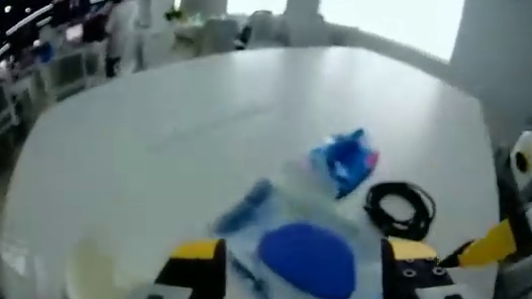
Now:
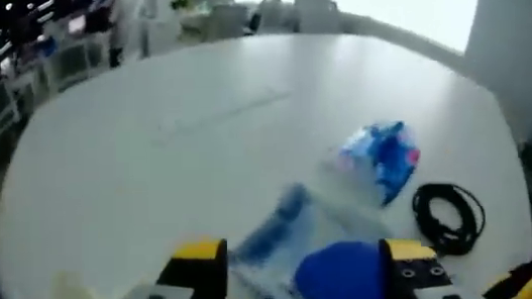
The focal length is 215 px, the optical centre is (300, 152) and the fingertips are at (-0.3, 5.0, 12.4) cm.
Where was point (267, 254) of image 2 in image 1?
[236, 229]
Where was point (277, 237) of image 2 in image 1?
[245, 218]
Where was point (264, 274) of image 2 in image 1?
[234, 244]
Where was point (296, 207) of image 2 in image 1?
[262, 196]
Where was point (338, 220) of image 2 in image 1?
[298, 208]
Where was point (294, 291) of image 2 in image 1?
[256, 257]
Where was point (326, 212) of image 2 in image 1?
[289, 202]
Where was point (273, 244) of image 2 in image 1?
[242, 223]
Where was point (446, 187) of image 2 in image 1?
[401, 185]
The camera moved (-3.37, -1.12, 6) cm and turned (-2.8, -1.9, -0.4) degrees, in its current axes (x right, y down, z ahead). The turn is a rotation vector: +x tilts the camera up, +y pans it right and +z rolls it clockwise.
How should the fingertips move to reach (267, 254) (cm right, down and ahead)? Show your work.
Match in image 1: (236, 229)
Lens distortion: small
With the camera's turn undone = (236, 229) rotated by (2.8, 1.9, 0.4) degrees = (244, 216)
Parallax in y = 216 - 254 = -38 px
Pixels from centre = 216 - 152 = 64 px
Depth = (focal length · move down - pixels from centre · move ahead) / parallax = (215 · (-1.12) - 64 · 6) / (-38) = (-240.8 - 384) / (-38) = -624.8 / (-38) = 16.4 cm
Right of the camera ≈ -2.8 cm
Down from the camera ≈ 8.5 cm
Offset = (right, down, depth) - fingertips = (-2.8, 8.5, 16.4) - (-0.3, 5.0, 12.4) = (-2.5, 3.5, 4.0) cm
Between the fingers? no
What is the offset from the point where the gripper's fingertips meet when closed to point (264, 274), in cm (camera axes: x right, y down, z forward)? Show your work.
Match in image 1: (234, 244)
Lens distortion: too large to triangulate
Depth ≈ 15.0 cm
Right of the camera ≈ -2.8 cm
Down from the camera ≈ 9.7 cm
Offset = (right, down, depth) - fingertips = (-2.8, 9.7, 15.0) - (-0.3, 5.0, 12.4) = (-2.5, 4.7, 2.6) cm
Between the fingers? no
